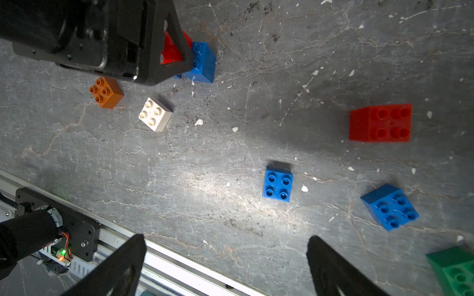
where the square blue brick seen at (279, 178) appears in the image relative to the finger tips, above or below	Above.
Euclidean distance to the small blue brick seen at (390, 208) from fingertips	0.183 m.
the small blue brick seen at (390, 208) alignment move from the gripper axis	0.166 m right, 0.040 m down.
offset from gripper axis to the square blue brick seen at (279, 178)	0.058 m right, 0.028 m down.
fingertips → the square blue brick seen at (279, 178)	0.116 m.
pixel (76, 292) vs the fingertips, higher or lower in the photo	Lower.
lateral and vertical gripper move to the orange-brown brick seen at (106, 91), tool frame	0.174 m left, 0.050 m up.
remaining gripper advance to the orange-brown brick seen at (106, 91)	0.179 m.
